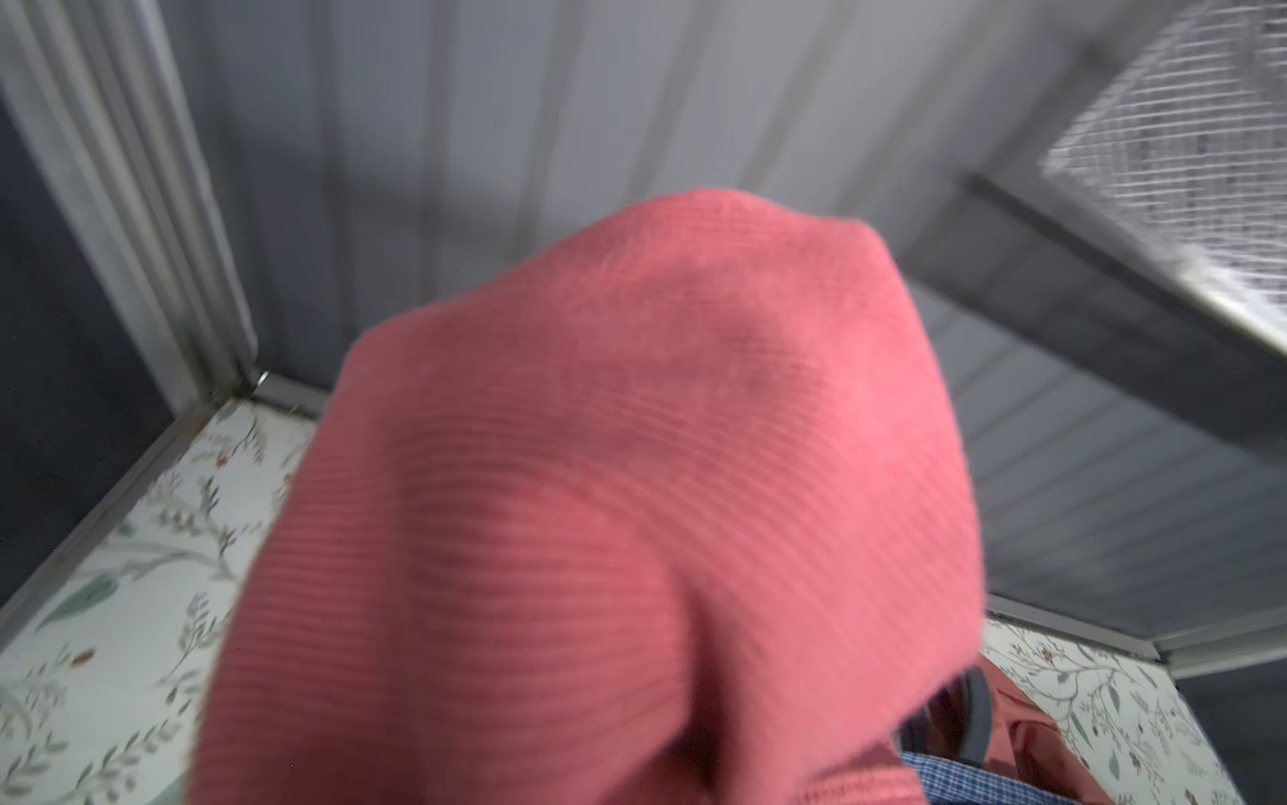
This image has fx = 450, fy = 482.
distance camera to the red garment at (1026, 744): 39.9 cm
